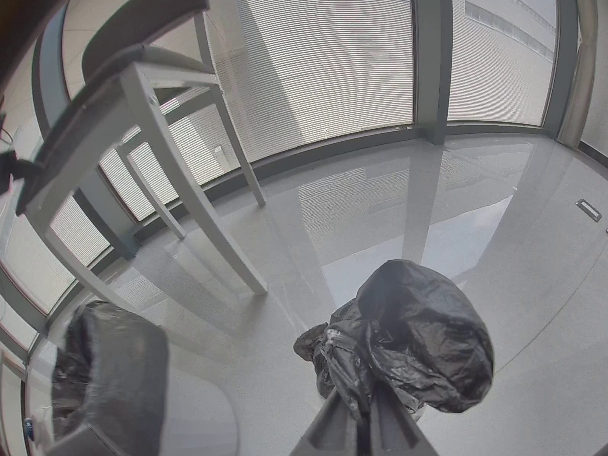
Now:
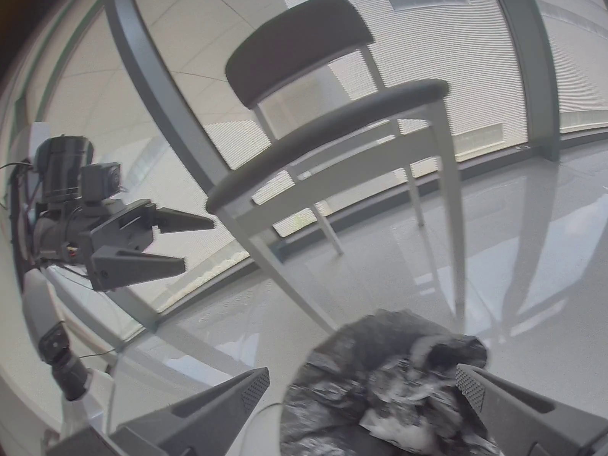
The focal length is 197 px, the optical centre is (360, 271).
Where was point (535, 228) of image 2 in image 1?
[379, 207]
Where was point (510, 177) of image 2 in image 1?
[378, 157]
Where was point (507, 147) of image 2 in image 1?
[387, 127]
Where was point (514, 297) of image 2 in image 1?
[323, 286]
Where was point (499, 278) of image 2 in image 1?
[313, 263]
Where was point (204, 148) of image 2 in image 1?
out of view
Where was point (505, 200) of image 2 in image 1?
[361, 178]
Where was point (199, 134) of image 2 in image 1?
out of view
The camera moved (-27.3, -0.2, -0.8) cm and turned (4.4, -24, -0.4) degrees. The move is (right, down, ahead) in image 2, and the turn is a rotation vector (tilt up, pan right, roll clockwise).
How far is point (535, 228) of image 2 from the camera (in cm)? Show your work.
In image 1: (379, 207)
Lens distortion: too large to triangulate
Estimated depth ≈ 47.7 cm
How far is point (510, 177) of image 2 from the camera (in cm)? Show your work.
In image 1: (378, 157)
Lens distortion: too large to triangulate
Estimated depth ≈ 68.2 cm
